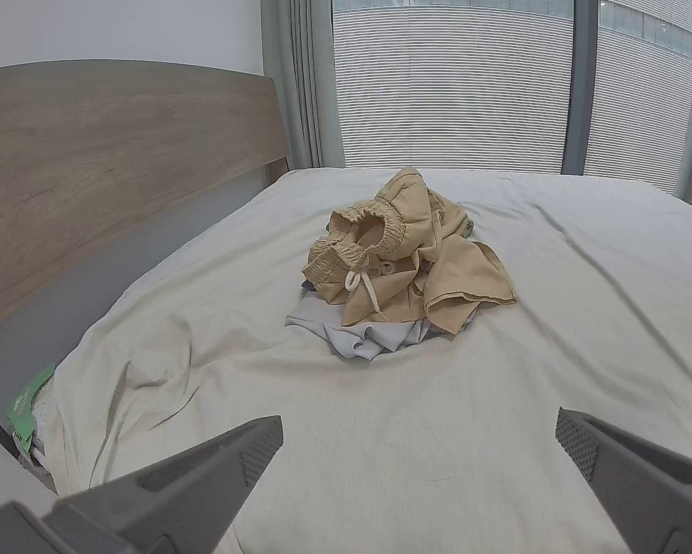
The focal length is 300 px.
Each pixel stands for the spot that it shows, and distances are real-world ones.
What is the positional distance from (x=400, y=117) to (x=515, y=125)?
0.679m

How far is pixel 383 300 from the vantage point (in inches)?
14.99

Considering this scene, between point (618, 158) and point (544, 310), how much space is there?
1.752m

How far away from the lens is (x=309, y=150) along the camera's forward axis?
1.486m

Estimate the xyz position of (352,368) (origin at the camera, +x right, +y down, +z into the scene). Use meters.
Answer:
(0.006, 0.105, 0.338)

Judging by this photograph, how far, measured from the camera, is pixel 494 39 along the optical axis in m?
1.197

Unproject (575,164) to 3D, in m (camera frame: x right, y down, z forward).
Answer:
(1.310, -0.671, 1.313)

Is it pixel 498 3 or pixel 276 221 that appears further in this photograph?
pixel 498 3

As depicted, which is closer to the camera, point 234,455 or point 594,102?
point 234,455

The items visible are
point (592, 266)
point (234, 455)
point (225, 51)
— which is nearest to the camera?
point (234, 455)

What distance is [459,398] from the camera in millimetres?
279

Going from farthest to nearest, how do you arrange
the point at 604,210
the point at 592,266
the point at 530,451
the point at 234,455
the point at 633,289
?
the point at 604,210 → the point at 592,266 → the point at 633,289 → the point at 530,451 → the point at 234,455

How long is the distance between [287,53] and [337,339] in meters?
1.512

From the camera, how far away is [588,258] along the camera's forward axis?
1.535 ft

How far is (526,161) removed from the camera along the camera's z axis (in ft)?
4.868

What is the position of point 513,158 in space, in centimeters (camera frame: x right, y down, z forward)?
(97.7, -72.2, 149.6)

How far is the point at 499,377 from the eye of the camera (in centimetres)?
29.0

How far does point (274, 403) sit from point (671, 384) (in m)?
0.471

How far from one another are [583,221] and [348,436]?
0.786 meters

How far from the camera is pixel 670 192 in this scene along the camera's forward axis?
1154 mm

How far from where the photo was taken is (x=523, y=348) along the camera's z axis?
0.318 metres

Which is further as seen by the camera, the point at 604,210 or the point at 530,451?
the point at 604,210

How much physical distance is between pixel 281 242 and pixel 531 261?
21.14 inches
